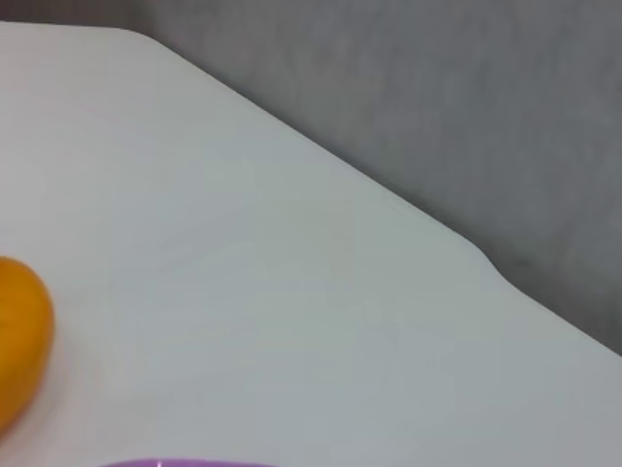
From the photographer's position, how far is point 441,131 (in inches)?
26.85

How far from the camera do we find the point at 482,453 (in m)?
0.440

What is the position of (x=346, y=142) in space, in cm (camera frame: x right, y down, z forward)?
(2.7, -7.1, 74.4)

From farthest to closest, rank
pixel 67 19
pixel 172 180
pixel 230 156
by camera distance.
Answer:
1. pixel 67 19
2. pixel 230 156
3. pixel 172 180

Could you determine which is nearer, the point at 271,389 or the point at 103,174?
the point at 271,389

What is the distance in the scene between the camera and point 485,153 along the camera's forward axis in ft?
2.166

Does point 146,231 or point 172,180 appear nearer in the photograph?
point 146,231

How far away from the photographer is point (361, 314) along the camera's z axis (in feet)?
1.720

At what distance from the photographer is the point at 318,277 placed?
548 millimetres

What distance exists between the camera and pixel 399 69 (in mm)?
700

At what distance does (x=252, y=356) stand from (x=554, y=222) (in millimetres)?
271

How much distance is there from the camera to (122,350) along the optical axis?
0.416 meters

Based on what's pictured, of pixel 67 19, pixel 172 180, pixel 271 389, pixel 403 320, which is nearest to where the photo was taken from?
pixel 271 389

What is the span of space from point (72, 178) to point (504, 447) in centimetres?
29.0

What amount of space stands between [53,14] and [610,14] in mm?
603

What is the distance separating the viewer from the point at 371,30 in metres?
0.712

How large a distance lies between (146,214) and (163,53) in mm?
332

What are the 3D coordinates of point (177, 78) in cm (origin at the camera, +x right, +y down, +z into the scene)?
(-11.2, -12.9, 79.2)

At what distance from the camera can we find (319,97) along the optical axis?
75.6 centimetres

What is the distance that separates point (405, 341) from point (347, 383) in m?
0.069

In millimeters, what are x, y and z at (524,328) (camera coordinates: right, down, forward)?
(127, 57, 572)

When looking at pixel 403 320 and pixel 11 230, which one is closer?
pixel 11 230
